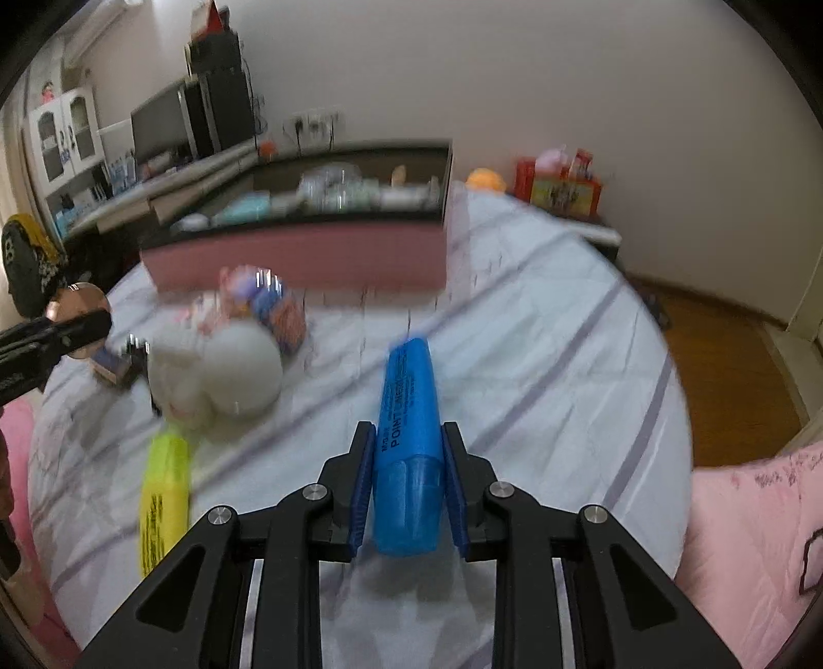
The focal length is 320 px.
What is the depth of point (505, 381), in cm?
14.8
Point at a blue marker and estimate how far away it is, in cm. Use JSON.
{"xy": [410, 446], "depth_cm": 10.1}
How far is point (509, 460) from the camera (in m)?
0.120
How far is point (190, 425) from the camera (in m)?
0.122
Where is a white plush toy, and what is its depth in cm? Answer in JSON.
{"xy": [227, 370], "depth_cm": 12.3}
